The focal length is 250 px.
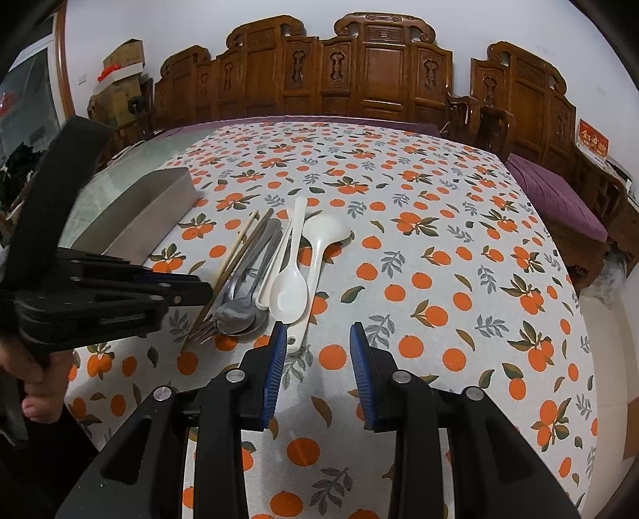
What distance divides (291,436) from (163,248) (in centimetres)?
26.4

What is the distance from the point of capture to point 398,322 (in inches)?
7.58

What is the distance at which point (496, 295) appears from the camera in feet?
0.663

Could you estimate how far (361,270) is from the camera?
23.3cm

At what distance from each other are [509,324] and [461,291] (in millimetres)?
63

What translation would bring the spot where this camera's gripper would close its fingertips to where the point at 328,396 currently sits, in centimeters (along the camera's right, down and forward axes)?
(0.7, 5.2, 2.6)

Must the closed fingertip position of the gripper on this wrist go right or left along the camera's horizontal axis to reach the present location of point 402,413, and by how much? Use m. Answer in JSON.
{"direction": "right", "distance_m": 0.025}

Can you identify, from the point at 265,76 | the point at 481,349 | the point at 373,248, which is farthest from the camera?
the point at 265,76

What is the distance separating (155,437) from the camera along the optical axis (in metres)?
0.045

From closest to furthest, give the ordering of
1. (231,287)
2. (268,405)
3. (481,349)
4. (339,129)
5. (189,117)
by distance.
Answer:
(268,405), (481,349), (231,287), (339,129), (189,117)

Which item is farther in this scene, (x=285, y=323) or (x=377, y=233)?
(x=377, y=233)

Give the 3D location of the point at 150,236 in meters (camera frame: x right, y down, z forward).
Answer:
(-0.214, -0.042, 0.260)

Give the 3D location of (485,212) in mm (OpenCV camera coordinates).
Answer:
(250, -84, 298)

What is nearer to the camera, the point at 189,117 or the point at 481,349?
the point at 481,349

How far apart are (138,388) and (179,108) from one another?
1957mm

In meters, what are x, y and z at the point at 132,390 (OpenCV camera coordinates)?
(-0.162, 0.105, 0.150)

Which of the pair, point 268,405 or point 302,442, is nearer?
point 268,405

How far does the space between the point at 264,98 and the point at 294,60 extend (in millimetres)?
294

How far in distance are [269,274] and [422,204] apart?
22.5 centimetres

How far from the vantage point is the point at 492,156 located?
48.5cm

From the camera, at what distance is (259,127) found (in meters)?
0.620

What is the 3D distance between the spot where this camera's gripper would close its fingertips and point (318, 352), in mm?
56

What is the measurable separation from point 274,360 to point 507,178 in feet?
1.897

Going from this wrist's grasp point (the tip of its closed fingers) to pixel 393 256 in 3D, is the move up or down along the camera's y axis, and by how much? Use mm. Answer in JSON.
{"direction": "up", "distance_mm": 50}

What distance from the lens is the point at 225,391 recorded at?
0.227 feet

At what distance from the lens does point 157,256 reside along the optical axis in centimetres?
26.2

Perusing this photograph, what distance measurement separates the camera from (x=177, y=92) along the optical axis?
1.250 m
